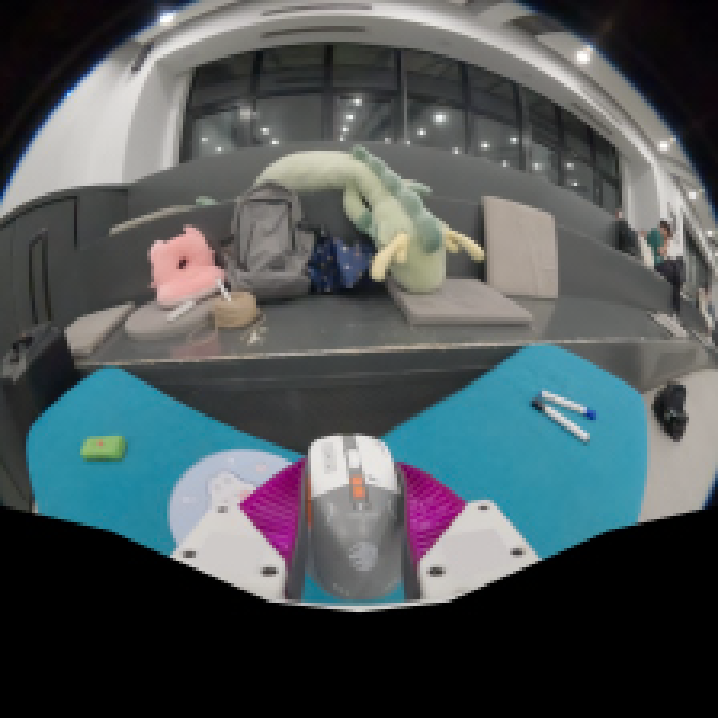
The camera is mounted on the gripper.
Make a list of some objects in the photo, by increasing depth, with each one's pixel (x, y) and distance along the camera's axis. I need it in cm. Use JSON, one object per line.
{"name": "round mouse pad", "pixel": [222, 479], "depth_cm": 31.6}
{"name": "gray seat cushion", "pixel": [152, 322], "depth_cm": 73.8}
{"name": "beige cap", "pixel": [242, 309], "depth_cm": 76.9}
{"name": "green dragon plush toy", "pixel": [411, 242], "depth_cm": 80.8}
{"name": "gray backpack", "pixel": [270, 242], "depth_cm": 89.7}
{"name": "gray seat cushion", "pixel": [456, 299], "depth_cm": 91.2}
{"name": "pink plush pillow", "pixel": [184, 267], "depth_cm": 94.2}
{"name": "dark blue patterned bag", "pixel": [334, 264], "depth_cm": 97.3}
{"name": "gray seat cushion", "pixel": [517, 238], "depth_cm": 107.8}

